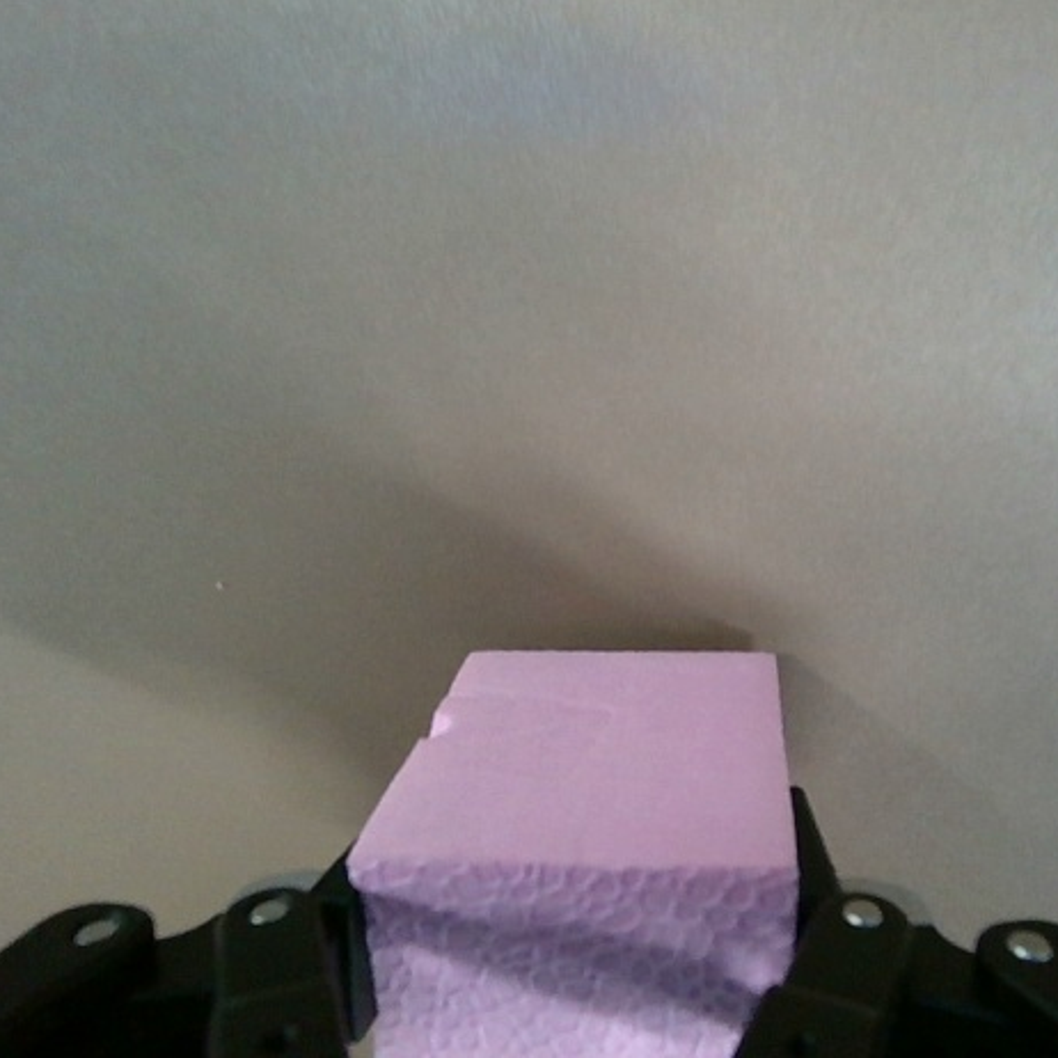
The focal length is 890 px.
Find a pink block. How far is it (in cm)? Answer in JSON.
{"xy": [575, 857], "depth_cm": 11.4}
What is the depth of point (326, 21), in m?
0.15
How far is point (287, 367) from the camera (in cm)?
16.6
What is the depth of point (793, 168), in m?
0.15
